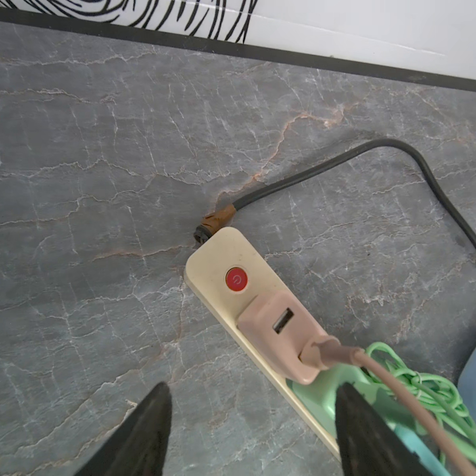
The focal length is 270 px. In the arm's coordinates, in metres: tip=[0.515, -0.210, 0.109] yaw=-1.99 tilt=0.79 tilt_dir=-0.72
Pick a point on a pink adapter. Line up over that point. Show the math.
Pink adapter: at (281, 333)
Going straight down, the gripper lands at: (214, 356)
Gap right in the image ~ 0.021 m
Gap up in the image ~ 0.017 m
Image right, in the arm's axes = (cos(yaw), sin(yaw)) = (cos(-1.99), sin(-1.99)) = (-0.407, -0.913)
Image up, in the arm's axes = (-sin(yaw), cos(yaw)) = (0.913, -0.407)
Move = gap right * image right + gap up * image up = 0.021 * (-0.407, -0.913) + 0.017 * (0.913, -0.407) = (0.007, -0.026) m
Target = tip + move = (0.515, -0.210) + (0.007, -0.026) = (0.522, -0.236) m
Length of the move = sqrt(0.007**2 + (-0.026)**2) = 0.027 m
Already lined up (within 0.02 m)? 0.027 >= 0.02, so no
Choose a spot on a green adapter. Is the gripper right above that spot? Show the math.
Green adapter: at (321, 392)
Going straight down, the gripper lands at: (214, 356)
Gap right in the image ~ 0.040 m
Gap up in the image ~ -0.008 m
Image right, in the arm's axes = (cos(yaw), sin(yaw)) = (cos(-1.99), sin(-1.99)) = (-0.407, -0.913)
Image up, in the arm's axes = (-sin(yaw), cos(yaw)) = (0.913, -0.407)
Move = gap right * image right + gap up * image up = 0.040 * (-0.407, -0.913) + (-0.008) * (0.913, -0.407) = (-0.024, -0.033) m
Target = tip + move = (0.515, -0.210) + (-0.024, -0.033) = (0.491, -0.243) m
Length of the move = sqrt((-0.024)**2 + (-0.033)**2) = 0.041 m
Lined up (within 0.02 m)? 0.041 >= 0.02, so no
